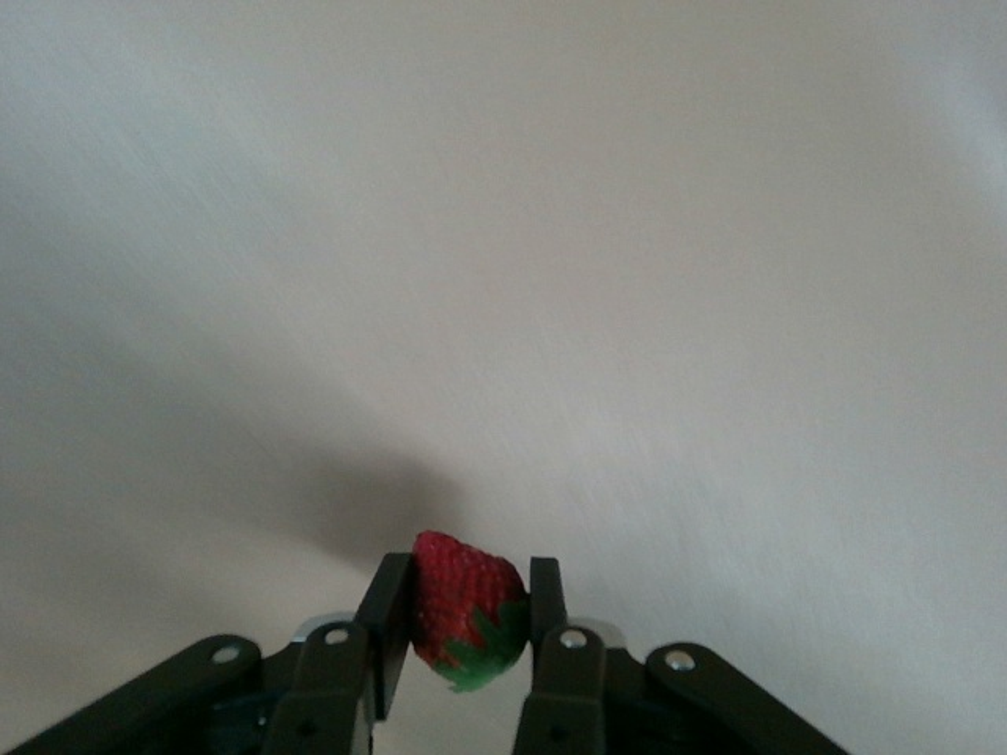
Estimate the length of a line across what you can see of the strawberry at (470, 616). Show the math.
Physical span ≈ 3.2 cm
Endpoints: (469, 691), (472, 548)
Apparent span = √((472 − 469)² + (691 − 548)²) = 143 px
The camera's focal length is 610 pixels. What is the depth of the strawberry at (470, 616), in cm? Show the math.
Depth = focal length × physical span ÷ apparent span = 610 × 3.2 ÷ 143 = 13.7 cm
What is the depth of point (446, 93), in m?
0.187
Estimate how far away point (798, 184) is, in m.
0.210
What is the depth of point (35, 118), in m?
0.168
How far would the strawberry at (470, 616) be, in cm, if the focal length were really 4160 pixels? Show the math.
Depth = focal length × physical span ÷ apparent span = 4160 × 3.2 ÷ 143 = 93.1 cm
